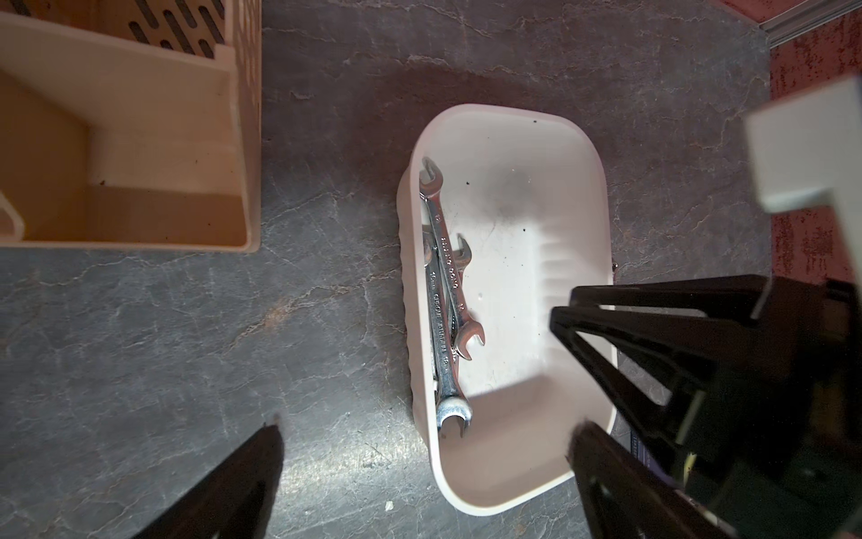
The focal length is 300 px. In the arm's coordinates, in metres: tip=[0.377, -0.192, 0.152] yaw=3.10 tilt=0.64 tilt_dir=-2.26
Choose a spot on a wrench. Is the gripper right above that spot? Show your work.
Wrench: at (471, 330)
Spot straight below the gripper: (350, 345)
Gap right in the picture: about 0.096 m
Gap up in the picture: about 0.006 m
Picture right, in the arm's axes = (cos(yaw), sin(yaw)) = (cos(3.10), sin(3.10)) = (-0.999, 0.042)
Picture up, in the arm's axes = (-sin(yaw), cos(yaw)) = (-0.042, -0.999)
Move = gap right * picture right + gap up * picture up = 0.096 * (-0.999, 0.042) + 0.006 * (-0.042, -0.999) = (-0.096, -0.002) m
New position = tip + move = (0.377, -0.192) + (-0.096, -0.002) = (0.281, -0.194) m
Length of the move = sqrt((-0.096)^2 + (-0.002)^2) = 0.096 m
Lined up (within 0.02 m)? 0.096 >= 0.02, so no
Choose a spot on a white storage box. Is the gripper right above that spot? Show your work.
White storage box: at (525, 192)
Spot straight below the gripper: (350, 345)
Gap right in the picture: about 0.161 m
Gap up in the picture: about 0.123 m
Picture right, in the arm's axes = (cos(yaw), sin(yaw)) = (cos(3.10), sin(3.10)) = (-0.999, 0.042)
Picture up, in the arm's axes = (-sin(yaw), cos(yaw)) = (-0.042, -0.999)
Move = gap right * picture right + gap up * picture up = 0.161 * (-0.999, 0.042) + 0.123 * (-0.042, -0.999) = (-0.166, -0.116) m
New position = tip + move = (0.377, -0.192) + (-0.166, -0.116) = (0.211, -0.308) m
Length of the move = sqrt((-0.166)^2 + (-0.116)^2) = 0.203 m
Lined up (within 0.02 m)? 0.203 >= 0.02, so no
